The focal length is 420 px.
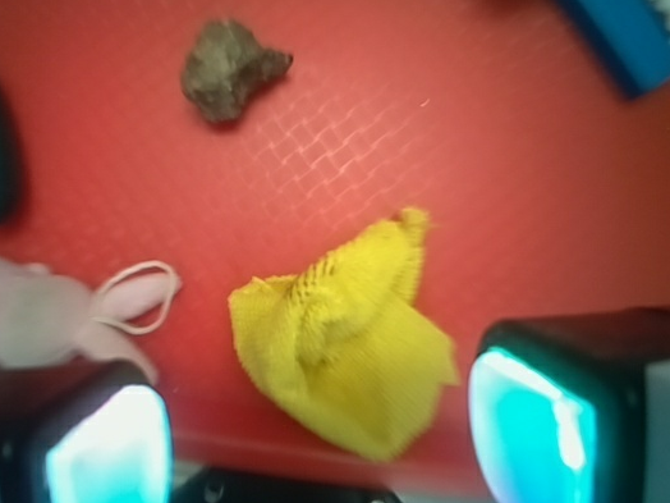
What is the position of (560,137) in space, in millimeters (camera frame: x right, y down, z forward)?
(100, -50, 183)

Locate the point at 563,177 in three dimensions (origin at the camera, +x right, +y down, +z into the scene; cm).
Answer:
(10.0, -3.2, 18.3)

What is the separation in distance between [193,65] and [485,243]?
140mm

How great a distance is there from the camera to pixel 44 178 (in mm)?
171

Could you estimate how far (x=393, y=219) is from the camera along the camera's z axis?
0.176 metres

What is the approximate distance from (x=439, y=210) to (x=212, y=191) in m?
0.096

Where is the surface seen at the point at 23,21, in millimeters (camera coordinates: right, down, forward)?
(-143, -105, 173)

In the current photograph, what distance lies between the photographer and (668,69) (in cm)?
18.0

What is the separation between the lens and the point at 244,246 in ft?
0.572

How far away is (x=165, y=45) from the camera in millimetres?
176

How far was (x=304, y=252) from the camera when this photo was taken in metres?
0.175

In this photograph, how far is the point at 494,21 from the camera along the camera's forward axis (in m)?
0.184

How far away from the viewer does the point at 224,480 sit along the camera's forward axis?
141mm

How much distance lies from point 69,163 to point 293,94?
10.0cm

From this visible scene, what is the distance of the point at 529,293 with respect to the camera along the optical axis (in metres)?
0.179

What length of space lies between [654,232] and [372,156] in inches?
5.16

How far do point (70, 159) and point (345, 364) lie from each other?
14.2 centimetres

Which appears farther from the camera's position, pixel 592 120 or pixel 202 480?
pixel 592 120

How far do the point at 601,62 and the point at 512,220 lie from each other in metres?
0.088
